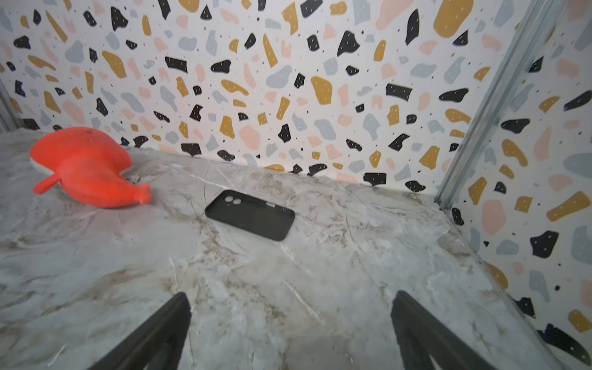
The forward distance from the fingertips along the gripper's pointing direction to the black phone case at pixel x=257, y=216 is 24.5cm.
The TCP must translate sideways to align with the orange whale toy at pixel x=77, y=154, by 34.9cm to the left.
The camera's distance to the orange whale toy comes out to 34.0cm.
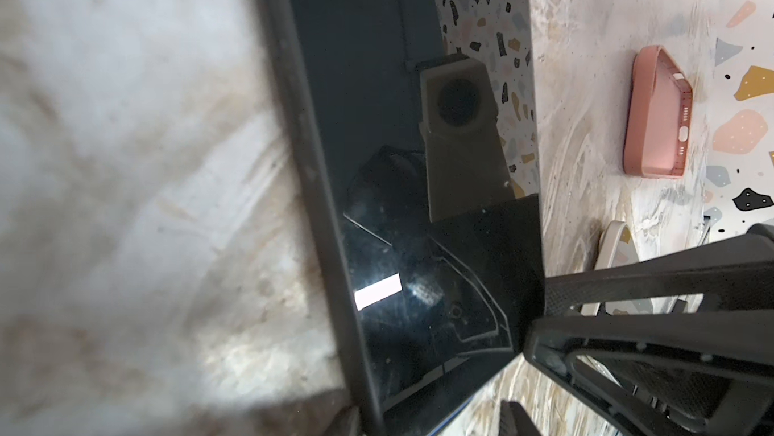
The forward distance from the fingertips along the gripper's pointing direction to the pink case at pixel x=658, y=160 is 22.0cm.
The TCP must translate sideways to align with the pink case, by 18.2cm to the right.
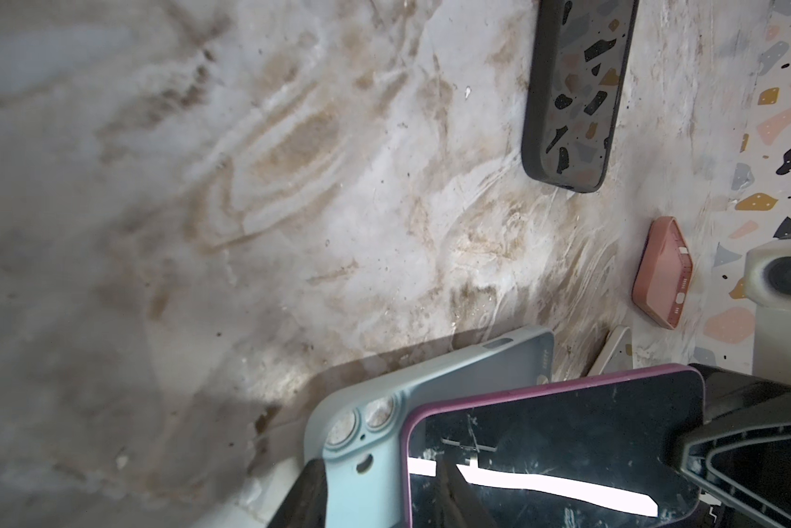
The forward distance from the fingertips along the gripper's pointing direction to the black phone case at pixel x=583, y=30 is 11.9cm.
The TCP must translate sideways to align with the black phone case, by 9.5cm to the right.
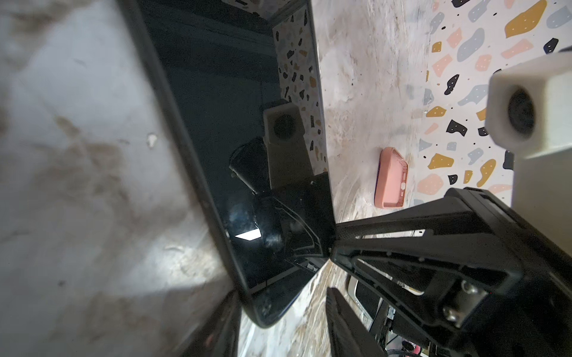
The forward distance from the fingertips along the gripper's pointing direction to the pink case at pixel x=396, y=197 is 23.6cm.
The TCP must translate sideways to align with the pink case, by 19.9cm to the right.
